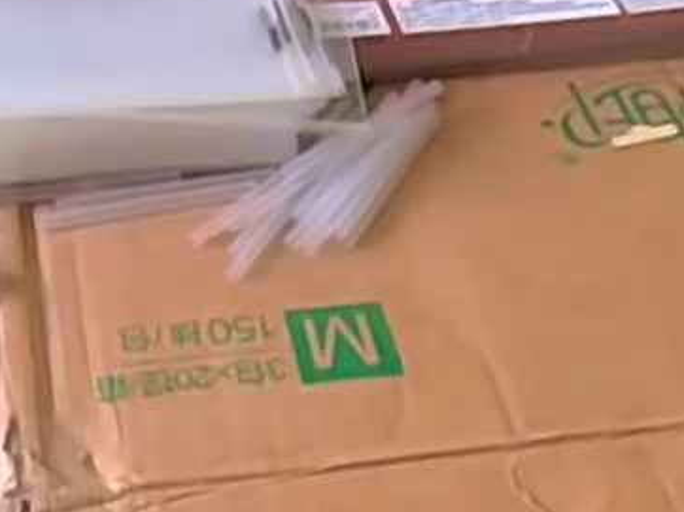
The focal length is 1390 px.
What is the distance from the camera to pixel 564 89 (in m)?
0.571

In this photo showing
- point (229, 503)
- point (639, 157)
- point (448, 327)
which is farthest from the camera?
point (639, 157)

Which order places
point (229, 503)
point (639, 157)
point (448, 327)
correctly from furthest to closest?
1. point (639, 157)
2. point (448, 327)
3. point (229, 503)

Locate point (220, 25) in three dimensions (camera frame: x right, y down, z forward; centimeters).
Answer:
(-4.7, -8.9, 53.9)

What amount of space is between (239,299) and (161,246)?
3.7 cm

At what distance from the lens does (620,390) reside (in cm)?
45.3

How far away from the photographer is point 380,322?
1.530 feet

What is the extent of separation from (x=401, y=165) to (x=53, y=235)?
0.431 ft

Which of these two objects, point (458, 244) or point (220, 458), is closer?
point (220, 458)

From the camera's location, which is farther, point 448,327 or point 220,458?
point 448,327

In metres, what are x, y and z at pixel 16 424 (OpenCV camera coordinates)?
(-0.101, 0.052, 0.424)

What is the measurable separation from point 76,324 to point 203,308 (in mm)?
42

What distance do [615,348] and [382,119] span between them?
5.01 inches

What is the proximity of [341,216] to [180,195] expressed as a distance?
0.059 metres

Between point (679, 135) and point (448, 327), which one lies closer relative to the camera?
point (448, 327)

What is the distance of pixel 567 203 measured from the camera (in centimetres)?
52.0

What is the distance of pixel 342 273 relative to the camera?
481 mm

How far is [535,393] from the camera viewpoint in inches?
17.68

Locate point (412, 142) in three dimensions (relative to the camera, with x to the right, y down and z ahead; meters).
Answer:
(0.026, -0.043, 0.530)

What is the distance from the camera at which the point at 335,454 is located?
425 millimetres

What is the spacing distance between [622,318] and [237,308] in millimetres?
129

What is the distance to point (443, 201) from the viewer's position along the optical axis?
51.5cm

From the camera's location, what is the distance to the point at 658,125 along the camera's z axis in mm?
557
